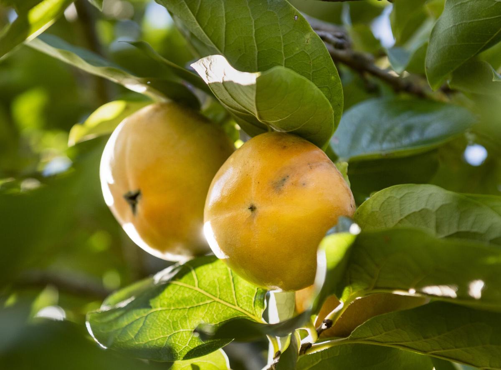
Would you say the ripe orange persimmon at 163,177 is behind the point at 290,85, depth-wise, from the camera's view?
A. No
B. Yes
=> B.
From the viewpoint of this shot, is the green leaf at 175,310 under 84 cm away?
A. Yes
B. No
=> A.
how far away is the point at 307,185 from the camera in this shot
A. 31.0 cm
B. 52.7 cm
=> A.
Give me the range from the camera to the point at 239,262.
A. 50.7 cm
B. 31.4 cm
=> B.
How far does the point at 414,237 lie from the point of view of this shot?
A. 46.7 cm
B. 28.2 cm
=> B.
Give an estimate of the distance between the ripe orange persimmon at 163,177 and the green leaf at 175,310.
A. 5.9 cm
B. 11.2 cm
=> A.
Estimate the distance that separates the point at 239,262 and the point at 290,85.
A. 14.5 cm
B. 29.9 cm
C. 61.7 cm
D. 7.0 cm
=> D.
